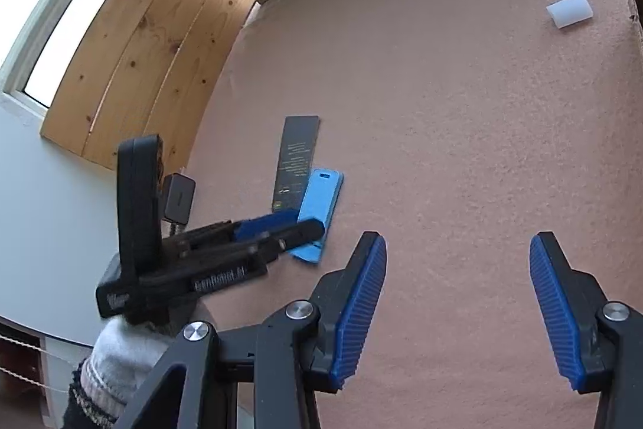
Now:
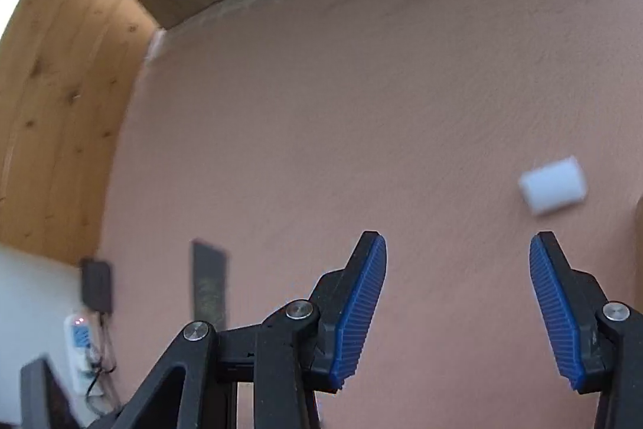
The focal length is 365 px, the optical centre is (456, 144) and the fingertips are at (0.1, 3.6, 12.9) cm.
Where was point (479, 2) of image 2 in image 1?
out of view
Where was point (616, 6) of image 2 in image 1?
out of view
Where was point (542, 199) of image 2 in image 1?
[564, 18]
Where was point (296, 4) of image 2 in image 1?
out of view
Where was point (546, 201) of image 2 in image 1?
[567, 19]
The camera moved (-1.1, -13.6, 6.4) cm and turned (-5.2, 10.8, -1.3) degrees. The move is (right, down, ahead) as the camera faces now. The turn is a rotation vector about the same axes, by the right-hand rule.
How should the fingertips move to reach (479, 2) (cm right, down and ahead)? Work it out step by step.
Match in image 1: out of view, so can't triangulate
Depth by eye ≈ 23.3 cm
Right of the camera ≈ 1.5 cm
Down from the camera ≈ -9.6 cm
From the fingertips = (right, down, depth) - fingertips = (1.5, -9.6, 23.3) - (0.1, 3.6, 12.9) = (1.4, -13.2, 10.4) cm
Between the fingers? no
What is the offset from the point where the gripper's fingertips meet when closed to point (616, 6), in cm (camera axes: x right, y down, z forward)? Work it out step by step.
Match in image 1: out of view, so can't triangulate
Depth by eye ≈ 20.6 cm
Right of the camera ≈ 10.3 cm
Down from the camera ≈ -8.8 cm
From the fingertips = (right, down, depth) - fingertips = (10.3, -8.8, 20.6) - (0.1, 3.6, 12.9) = (10.2, -12.4, 7.7) cm
Between the fingers? no
